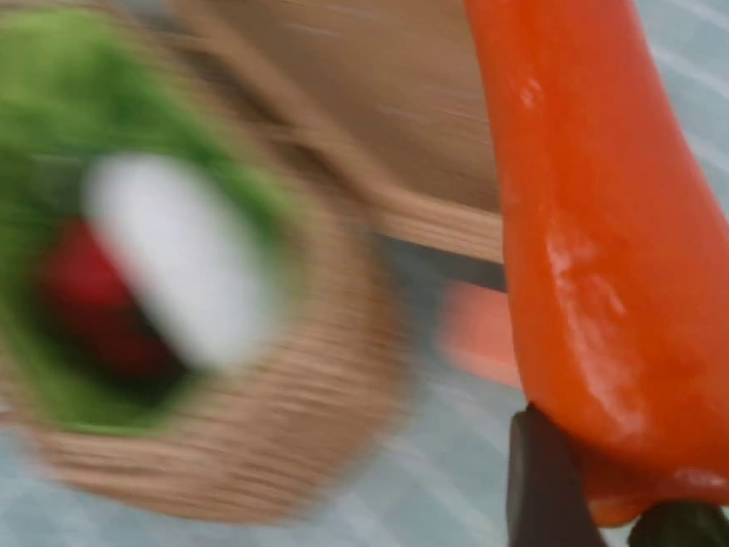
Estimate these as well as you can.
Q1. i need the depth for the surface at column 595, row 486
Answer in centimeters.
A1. The camera is 10.0 centimeters from the surface at column 595, row 486.

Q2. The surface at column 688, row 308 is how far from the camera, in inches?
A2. It's about 3.5 inches away.

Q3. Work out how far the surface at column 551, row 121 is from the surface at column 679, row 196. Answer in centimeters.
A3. Somewhere around 1.8 centimeters.

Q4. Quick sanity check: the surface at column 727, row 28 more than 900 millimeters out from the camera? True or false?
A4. false

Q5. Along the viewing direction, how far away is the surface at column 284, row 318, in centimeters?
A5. Roughly 29.7 centimeters.

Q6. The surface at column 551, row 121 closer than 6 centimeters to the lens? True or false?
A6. false

